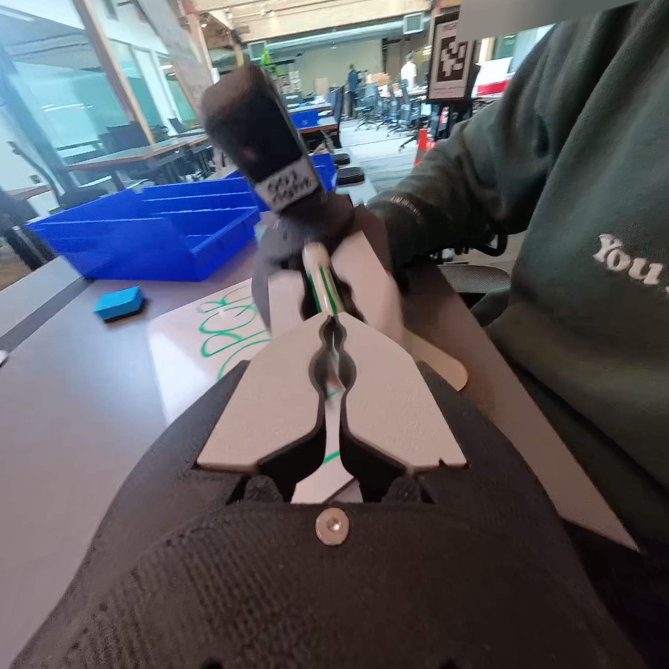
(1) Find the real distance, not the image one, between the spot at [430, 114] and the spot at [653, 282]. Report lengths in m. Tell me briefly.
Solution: A string stretched from the spot at [430, 114] to the spot at [653, 282] would measure 3.866 metres.
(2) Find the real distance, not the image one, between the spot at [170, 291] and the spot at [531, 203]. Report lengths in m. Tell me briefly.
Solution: A string stretched from the spot at [170, 291] to the spot at [531, 203] would measure 0.491 metres.
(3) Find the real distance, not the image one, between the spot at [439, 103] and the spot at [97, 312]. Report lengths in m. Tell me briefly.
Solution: A string stretched from the spot at [439, 103] to the spot at [97, 312] would measure 1.794 metres.
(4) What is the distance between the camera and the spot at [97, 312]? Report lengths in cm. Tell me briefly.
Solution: The estimated depth of the spot at [97, 312] from the camera is 36.9 centimetres.
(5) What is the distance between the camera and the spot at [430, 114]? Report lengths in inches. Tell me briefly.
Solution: Looking through the camera, the spot at [430, 114] is about 121.1 inches away.
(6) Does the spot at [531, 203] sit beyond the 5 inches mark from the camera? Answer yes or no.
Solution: Yes.
